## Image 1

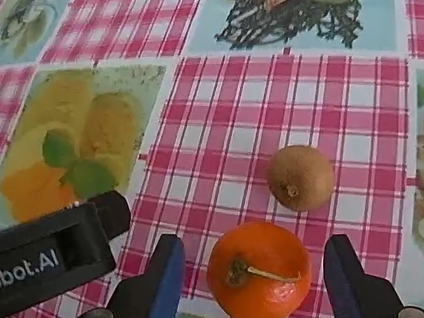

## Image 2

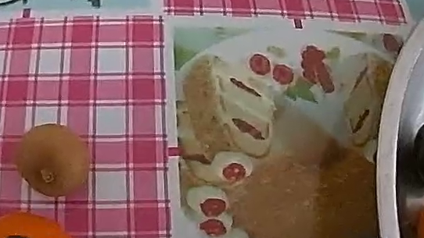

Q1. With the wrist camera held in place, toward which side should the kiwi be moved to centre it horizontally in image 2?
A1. right

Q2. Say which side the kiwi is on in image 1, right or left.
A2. right

